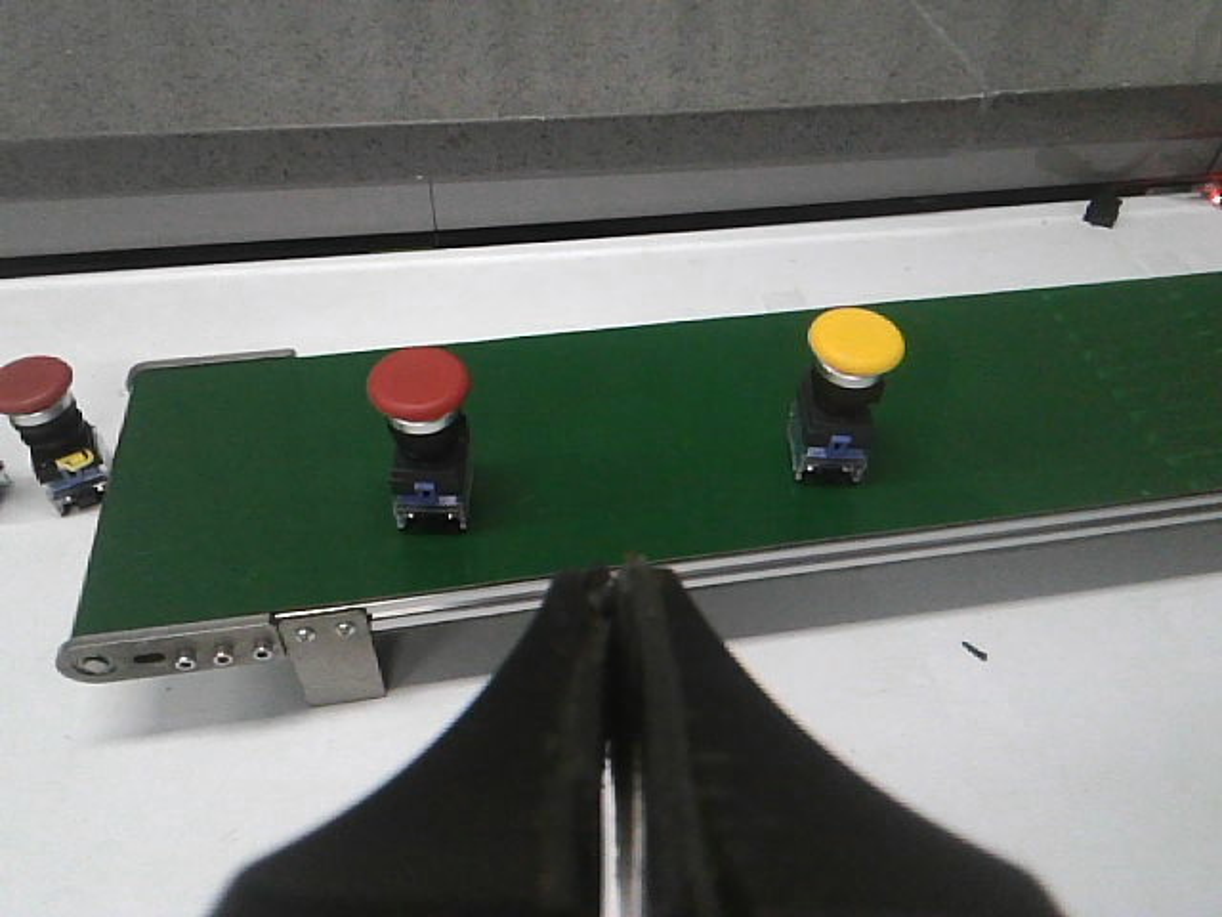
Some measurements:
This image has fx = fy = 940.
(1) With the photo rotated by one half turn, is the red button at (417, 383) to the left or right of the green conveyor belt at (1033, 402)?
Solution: Right
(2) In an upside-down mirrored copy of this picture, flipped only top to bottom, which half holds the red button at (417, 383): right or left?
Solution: Left
